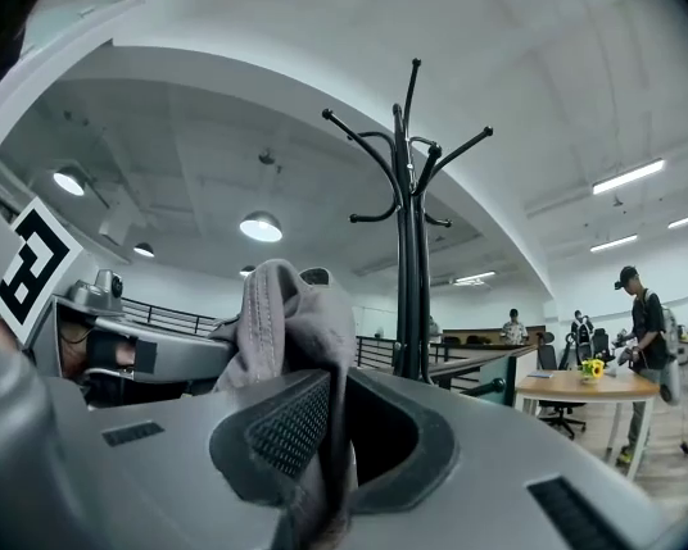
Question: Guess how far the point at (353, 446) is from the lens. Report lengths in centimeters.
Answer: 9.1 cm from the camera.

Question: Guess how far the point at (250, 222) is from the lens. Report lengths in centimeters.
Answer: 205.6 cm from the camera.

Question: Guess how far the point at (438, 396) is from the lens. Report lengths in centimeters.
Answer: 6.9 cm from the camera.

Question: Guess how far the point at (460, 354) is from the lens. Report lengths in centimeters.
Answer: 301.1 cm from the camera.

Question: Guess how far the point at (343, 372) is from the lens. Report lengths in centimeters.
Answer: 10.2 cm from the camera.

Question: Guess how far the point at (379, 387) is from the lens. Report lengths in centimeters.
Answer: 8.2 cm from the camera.

